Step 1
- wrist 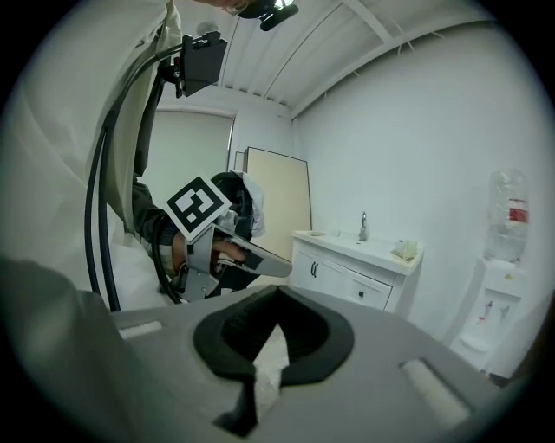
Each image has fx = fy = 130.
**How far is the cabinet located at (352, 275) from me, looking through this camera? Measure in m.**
0.71

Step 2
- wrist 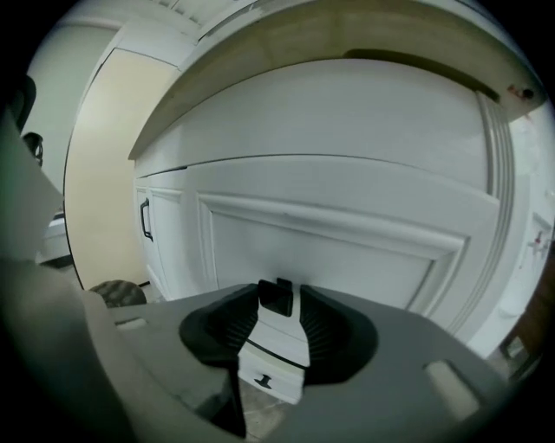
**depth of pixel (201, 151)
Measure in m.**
0.12

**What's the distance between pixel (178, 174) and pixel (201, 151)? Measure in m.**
0.07

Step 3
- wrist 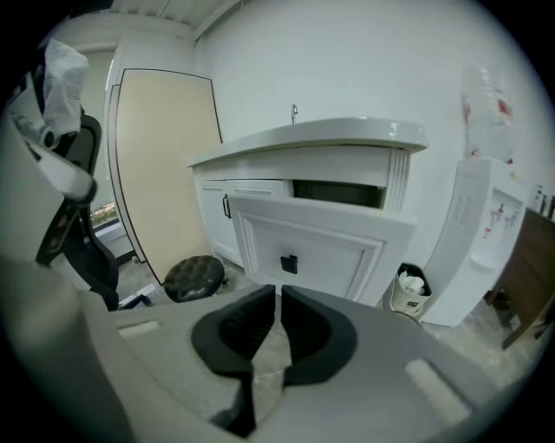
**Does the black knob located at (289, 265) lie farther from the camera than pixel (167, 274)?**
nope

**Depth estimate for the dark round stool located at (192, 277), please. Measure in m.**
0.55

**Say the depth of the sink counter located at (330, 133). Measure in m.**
0.24

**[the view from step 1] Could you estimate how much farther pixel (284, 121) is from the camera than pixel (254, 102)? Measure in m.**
0.32

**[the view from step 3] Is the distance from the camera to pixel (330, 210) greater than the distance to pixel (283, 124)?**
nope

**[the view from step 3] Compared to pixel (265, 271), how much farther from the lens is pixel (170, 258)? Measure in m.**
0.49

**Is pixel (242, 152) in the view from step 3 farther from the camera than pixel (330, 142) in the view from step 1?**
nope

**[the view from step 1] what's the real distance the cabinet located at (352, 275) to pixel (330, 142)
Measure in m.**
1.53

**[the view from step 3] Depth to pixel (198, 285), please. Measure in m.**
0.51

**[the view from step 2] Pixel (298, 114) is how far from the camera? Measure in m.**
0.07

